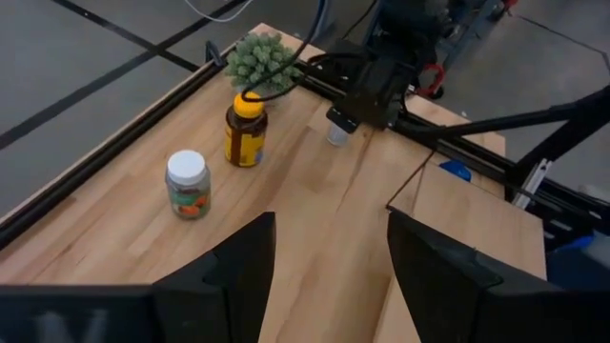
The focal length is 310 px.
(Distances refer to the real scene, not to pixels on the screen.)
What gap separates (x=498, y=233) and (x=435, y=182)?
112 millimetres

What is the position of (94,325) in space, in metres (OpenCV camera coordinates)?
(-0.024, 0.017, 0.034)

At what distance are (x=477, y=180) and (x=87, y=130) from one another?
1.767m

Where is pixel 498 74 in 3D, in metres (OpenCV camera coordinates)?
(1.773, -0.926, 2.842)

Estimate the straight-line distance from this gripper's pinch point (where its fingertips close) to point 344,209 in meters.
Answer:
0.482

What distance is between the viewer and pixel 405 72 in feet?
1.328

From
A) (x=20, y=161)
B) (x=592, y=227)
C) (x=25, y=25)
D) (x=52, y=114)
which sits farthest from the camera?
(x=25, y=25)

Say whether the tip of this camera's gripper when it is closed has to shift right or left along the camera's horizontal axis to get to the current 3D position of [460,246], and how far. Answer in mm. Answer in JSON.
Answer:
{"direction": "right", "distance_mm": 29}

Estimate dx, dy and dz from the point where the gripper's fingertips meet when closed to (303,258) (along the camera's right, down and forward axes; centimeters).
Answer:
(-1.6, 12.0, 40.0)

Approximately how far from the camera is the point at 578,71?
10.793ft

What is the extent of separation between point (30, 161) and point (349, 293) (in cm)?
164.5

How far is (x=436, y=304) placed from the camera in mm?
75

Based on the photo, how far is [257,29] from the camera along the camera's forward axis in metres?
0.879

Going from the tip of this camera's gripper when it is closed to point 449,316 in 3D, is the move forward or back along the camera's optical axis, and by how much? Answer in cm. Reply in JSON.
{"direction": "back", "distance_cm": 3.9}

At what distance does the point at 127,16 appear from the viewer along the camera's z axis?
2.203 m

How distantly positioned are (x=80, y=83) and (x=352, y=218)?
6.267 feet

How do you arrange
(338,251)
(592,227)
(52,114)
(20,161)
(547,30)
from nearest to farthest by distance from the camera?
(338,251) < (592,227) < (20,161) < (52,114) < (547,30)

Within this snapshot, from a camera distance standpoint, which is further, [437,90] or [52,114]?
[437,90]

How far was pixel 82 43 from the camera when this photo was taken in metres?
1.944

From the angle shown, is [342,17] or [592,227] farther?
[342,17]

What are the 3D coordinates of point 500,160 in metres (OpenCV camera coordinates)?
(0.470, -0.034, 0.743)

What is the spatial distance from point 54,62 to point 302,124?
192.2 cm

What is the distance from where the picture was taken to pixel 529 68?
308.5cm

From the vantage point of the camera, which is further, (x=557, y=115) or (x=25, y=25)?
(x=25, y=25)

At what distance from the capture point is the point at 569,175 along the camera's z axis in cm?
220.9

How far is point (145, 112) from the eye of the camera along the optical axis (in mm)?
590

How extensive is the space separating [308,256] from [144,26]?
236.8 centimetres
